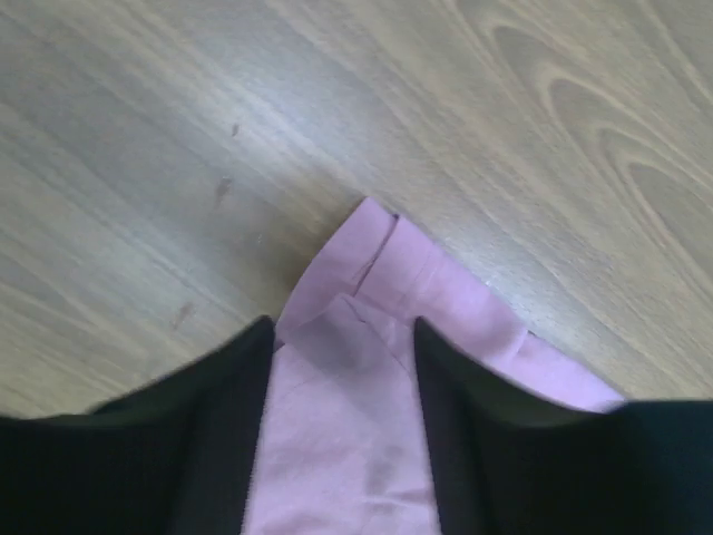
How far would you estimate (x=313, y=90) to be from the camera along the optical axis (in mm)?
185

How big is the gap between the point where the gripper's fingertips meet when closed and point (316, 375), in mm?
67

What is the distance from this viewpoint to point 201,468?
0.084 m

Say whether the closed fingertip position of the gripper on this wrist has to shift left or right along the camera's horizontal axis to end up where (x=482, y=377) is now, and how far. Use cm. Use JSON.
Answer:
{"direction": "right", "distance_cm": 3.2}

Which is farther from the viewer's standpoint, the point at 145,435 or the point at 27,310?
the point at 27,310

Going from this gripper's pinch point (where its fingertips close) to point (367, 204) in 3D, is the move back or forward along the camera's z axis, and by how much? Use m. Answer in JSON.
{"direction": "forward", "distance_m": 0.047}

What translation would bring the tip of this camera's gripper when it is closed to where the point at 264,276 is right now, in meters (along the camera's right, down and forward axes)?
(-0.036, -0.017, 0.047)

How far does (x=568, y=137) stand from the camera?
203 mm

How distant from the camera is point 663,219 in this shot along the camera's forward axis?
21.7 centimetres

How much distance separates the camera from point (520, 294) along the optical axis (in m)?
0.214

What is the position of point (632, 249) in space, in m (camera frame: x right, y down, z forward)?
(0.137, -0.012, 0.218)

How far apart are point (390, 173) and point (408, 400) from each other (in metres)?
0.110

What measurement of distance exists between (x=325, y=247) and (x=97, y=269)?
99 millimetres

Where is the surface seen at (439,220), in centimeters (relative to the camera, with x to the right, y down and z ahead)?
(3.7, -2.4, 20.2)

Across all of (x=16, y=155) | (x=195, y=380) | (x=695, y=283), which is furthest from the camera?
(x=695, y=283)

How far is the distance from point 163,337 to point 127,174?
0.237 ft

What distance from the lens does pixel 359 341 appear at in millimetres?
208

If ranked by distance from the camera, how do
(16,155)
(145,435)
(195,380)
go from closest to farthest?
(145,435) < (195,380) < (16,155)

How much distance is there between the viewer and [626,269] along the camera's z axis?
219mm

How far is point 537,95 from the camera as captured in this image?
0.647 feet

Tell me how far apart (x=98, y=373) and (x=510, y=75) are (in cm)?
22.9

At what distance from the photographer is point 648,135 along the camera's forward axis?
208 mm

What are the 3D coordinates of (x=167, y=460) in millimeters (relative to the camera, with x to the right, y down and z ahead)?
(-31, 30, 70)

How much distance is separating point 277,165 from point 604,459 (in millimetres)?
172

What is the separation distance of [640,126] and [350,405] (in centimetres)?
19.3

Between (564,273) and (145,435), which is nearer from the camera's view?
(145,435)
